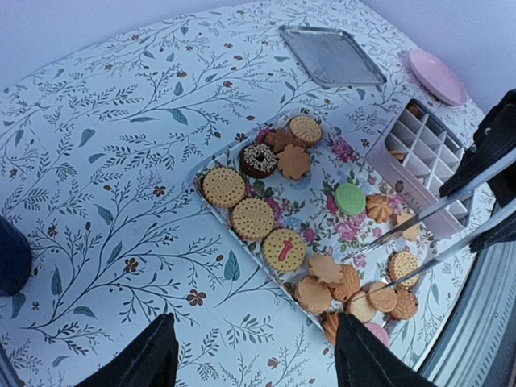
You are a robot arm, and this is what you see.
What side-to-side motion aligns the claw with the flowered tray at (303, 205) (cm)? No need to be exact. Answer: Probably 6 cm right.
With 10 cm more along my pointing direction, would I still be short of the flowered tray? Return a boolean. Answer: true
